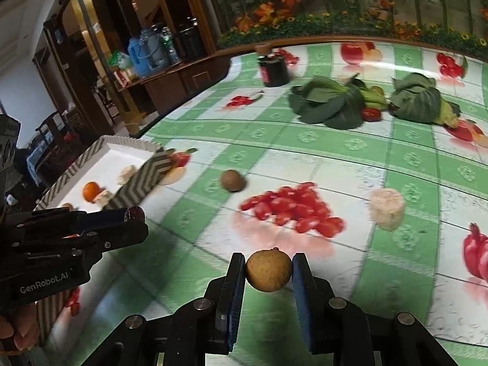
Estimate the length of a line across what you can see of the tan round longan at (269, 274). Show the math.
True size ≈ 2.2 cm
Edge pixels: (267, 249), (271, 292)
Size in the image = √((271 − 267)² + (292 − 249)²) = 43 px
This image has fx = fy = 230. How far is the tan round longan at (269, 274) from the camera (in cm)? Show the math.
Depth = focal length × true size / size in the image = 230 × 2.2 / 43 = 11.8 cm
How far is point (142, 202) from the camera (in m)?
0.254
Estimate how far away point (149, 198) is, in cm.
25.7
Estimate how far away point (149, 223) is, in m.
0.226
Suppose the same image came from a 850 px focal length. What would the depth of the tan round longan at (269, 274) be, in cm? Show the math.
Depth = focal length × true size / size in the image = 850 × 2.2 / 43 = 43.5 cm
